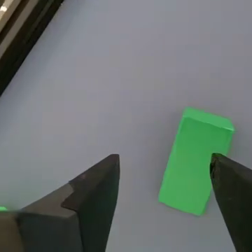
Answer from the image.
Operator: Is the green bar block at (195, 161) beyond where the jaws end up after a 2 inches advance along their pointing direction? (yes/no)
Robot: No.
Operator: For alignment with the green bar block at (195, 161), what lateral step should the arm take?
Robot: Something like 0.02 metres to the right.
